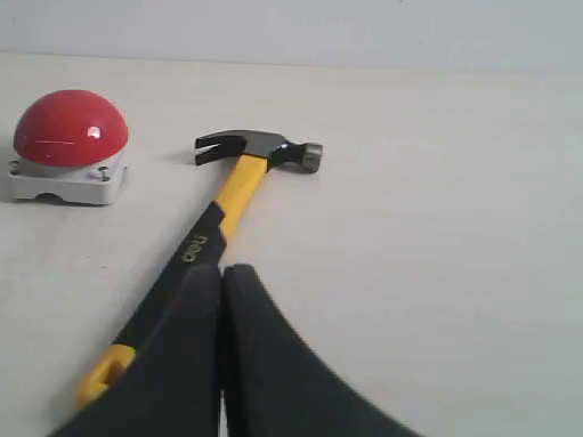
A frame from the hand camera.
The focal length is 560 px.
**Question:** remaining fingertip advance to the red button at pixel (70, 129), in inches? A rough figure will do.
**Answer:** 12 in

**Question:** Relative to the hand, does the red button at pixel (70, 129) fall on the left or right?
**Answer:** Left

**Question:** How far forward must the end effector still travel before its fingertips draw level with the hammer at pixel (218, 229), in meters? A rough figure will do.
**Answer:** 0.25 m

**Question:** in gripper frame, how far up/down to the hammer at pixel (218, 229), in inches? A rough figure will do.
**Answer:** Down by 5 in

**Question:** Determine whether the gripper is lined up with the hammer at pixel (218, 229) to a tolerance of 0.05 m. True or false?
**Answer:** False

